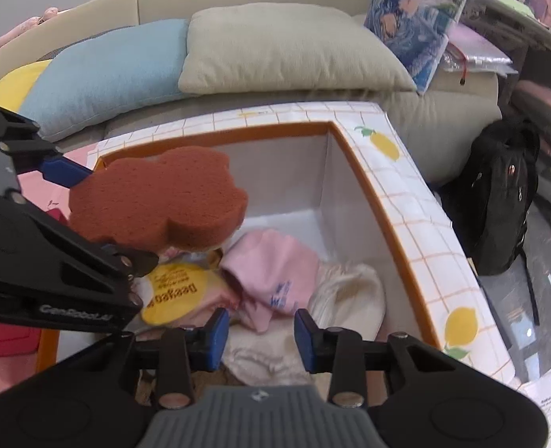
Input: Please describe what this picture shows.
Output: The picture shows a robotic gripper above an open container of crumpled, soft-looking items, with cushions on a seat and a black bag in the background.
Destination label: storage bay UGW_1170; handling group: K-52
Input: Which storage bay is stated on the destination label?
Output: The stated storage bay is UGW_1170.
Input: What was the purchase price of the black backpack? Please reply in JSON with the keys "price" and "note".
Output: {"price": null, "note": "The purchase price cannot be determined from the photo."}
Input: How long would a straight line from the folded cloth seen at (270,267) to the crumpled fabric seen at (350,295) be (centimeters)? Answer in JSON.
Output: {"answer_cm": 5.6}
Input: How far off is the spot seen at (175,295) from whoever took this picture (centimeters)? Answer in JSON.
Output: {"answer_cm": 17.9}
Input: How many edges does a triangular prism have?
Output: Nine edges.
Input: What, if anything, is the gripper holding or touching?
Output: The gripper appears to be holding a reddish-brown object with a rounded, lumpy shape.
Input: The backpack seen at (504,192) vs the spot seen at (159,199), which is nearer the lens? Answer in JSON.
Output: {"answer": "spot seen at (159,199)"}
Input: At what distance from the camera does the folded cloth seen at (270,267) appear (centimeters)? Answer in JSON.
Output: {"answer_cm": 19.8}
